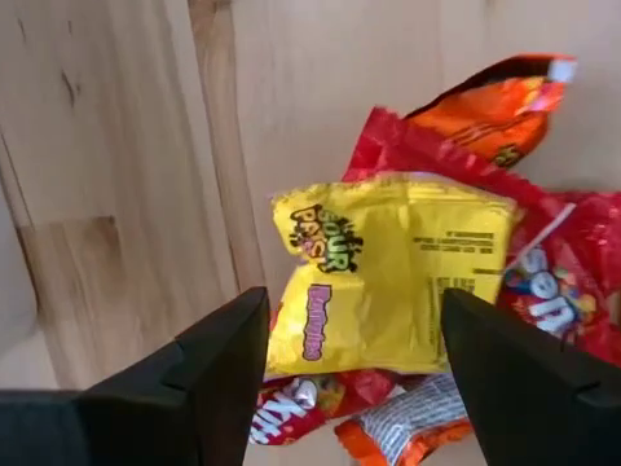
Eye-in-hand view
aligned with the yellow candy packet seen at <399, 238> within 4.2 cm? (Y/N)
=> Y
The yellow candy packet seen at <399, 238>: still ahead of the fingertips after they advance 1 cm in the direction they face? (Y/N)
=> Y
